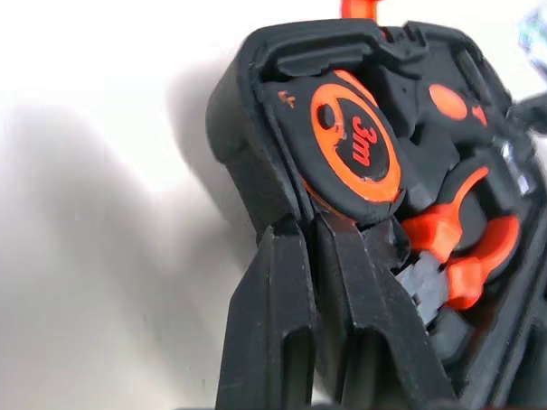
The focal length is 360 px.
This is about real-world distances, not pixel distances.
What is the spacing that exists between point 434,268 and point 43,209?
0.415ft

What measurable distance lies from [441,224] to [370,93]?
6.1cm

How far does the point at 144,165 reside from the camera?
0.395 ft

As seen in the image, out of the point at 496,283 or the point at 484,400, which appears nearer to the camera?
the point at 484,400

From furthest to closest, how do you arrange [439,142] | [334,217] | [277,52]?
[439,142], [277,52], [334,217]

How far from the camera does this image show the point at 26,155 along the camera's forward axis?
0.103m

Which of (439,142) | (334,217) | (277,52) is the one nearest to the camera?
(334,217)

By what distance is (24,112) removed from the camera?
107 mm

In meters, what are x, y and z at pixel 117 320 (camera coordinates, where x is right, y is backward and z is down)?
(-0.043, -0.099, 0.032)

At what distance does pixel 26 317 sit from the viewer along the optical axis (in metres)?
0.090

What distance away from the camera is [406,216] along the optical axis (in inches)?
5.31

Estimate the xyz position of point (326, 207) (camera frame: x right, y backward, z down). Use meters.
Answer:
(0.015, -0.103, 0.001)

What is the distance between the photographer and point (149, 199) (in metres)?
0.117

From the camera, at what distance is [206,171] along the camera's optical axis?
0.131 metres

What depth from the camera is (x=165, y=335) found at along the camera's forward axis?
0.103m

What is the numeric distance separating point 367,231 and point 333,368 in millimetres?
55

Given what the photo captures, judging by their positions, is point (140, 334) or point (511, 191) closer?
point (140, 334)

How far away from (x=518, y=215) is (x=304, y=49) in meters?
0.137

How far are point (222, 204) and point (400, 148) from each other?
68 millimetres

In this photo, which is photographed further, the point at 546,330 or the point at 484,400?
the point at 546,330

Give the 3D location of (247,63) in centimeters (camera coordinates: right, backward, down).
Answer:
(-0.8, -10.3, -4.1)

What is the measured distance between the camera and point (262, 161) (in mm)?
98

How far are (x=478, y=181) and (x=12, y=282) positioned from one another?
0.184m
